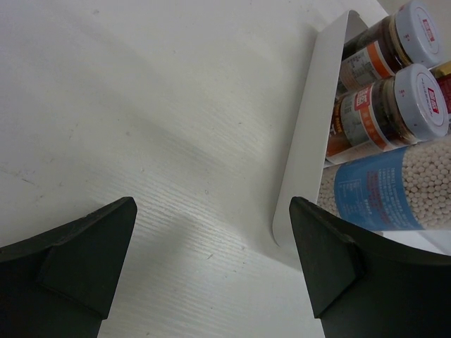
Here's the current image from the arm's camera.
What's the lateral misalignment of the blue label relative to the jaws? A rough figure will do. 108 mm to the right
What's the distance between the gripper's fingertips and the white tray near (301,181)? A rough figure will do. 97 mm
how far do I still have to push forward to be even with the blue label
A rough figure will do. 26 mm
